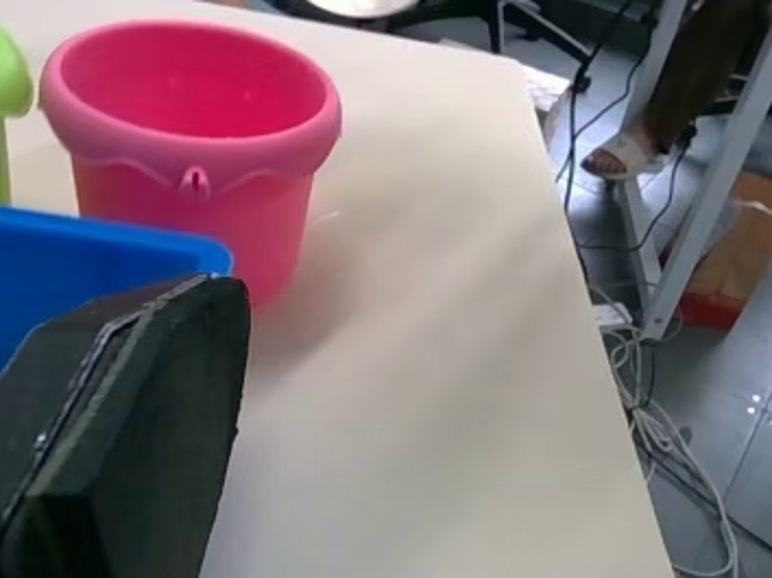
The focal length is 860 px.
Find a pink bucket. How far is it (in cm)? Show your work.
Location: (166, 151)
Endpoints: (50, 59), (308, 195)
Apparent span = √((308 - 50)² + (195 - 59)²) = 292 px
Actual span ≈ 10.7 cm
Distance = focal length × actual span / apparent span = 860 × 10.7 / 292 = 31.5 cm
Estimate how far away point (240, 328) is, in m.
0.098
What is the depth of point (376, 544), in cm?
29.4
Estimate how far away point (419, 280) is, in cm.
42.1
